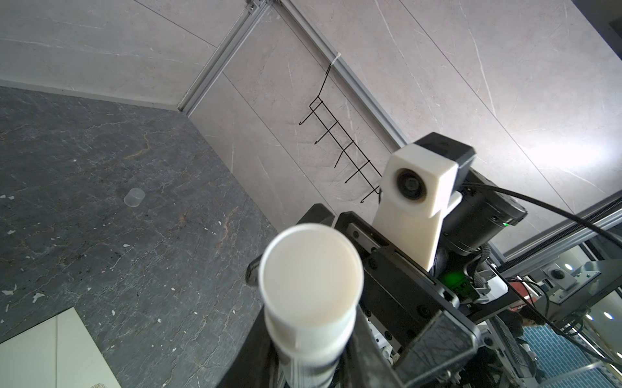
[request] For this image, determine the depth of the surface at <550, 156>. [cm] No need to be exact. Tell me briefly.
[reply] The surface at <550, 156> lies at roughly 55 cm from the camera.
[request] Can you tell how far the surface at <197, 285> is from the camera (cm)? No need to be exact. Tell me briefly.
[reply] Seen from the camera, the surface at <197, 285> lies at a depth of 42 cm.
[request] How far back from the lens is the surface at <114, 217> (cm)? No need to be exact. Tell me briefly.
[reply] The surface at <114, 217> appears at a camera distance of 38 cm.
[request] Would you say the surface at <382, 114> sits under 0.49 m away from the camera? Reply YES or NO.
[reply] NO
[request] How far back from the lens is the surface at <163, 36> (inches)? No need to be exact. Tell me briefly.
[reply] The camera is separated from the surface at <163, 36> by 21 in.
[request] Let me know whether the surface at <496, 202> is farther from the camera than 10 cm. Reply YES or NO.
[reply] YES
